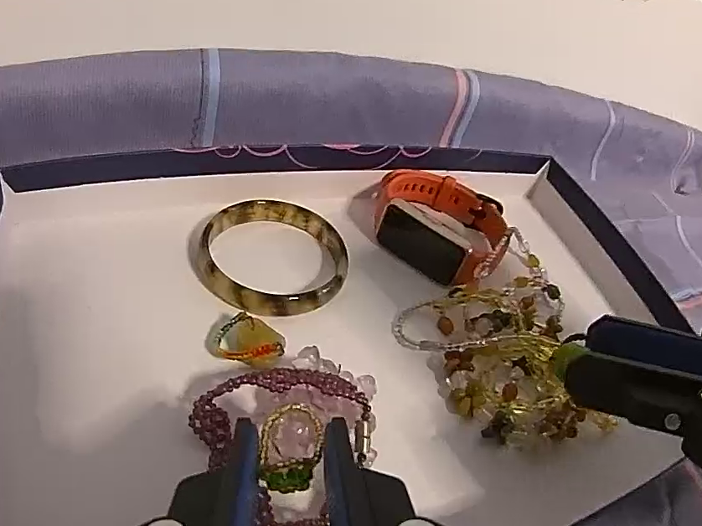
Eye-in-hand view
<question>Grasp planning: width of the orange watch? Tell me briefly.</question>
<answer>roughly 0.064 metres</answer>
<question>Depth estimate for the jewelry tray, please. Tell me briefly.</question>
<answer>Estimated at 0.167 metres.</answer>
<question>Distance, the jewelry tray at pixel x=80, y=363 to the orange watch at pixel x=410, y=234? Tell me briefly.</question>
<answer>0.145 metres or so.</answer>
